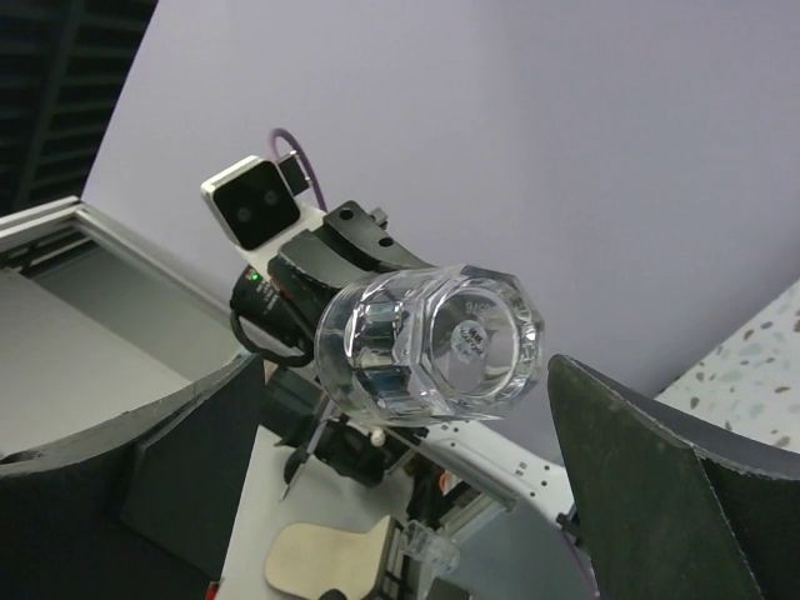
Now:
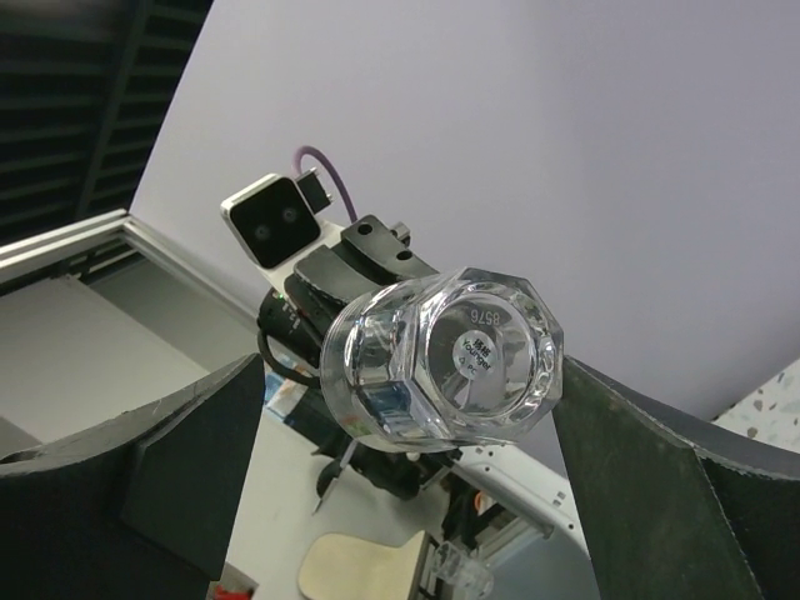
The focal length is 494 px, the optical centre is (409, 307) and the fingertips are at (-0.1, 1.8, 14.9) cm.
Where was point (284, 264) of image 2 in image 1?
[264, 246]
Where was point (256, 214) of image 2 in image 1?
[238, 196]
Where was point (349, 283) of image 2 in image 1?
[333, 267]
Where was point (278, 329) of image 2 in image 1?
[251, 310]
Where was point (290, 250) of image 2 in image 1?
[271, 232]
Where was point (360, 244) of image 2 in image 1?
[342, 229]
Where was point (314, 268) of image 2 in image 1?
[298, 251]
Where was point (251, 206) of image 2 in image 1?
[234, 188]
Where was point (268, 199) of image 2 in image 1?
[249, 181]
